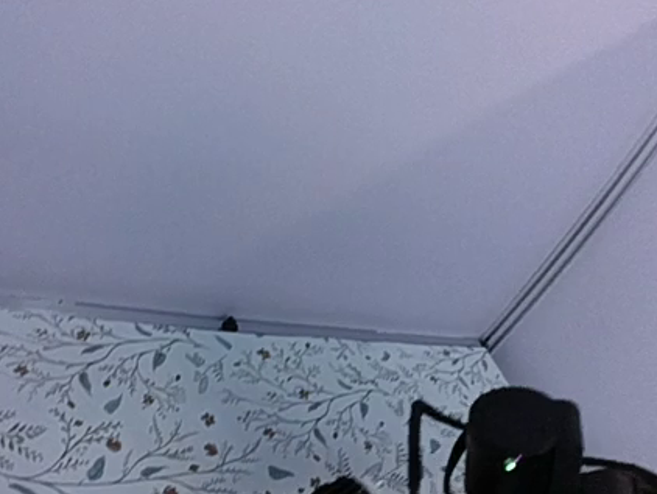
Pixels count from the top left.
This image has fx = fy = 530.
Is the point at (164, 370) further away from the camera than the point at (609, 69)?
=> no
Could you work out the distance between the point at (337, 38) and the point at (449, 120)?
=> roughly 19.6 cm
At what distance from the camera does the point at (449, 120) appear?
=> roughly 64.1 cm
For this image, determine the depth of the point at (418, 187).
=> roughly 69.8 cm
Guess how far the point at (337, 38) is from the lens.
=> roughly 51.6 cm
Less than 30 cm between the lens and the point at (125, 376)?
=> no
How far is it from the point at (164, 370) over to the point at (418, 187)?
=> roughly 39.7 cm
